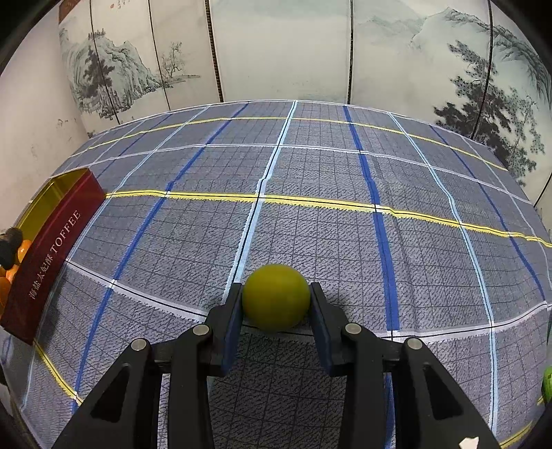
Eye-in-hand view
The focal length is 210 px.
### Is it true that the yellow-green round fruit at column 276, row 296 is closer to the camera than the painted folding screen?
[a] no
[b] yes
[b]

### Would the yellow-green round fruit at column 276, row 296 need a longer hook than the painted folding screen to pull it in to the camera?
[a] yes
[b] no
[b]

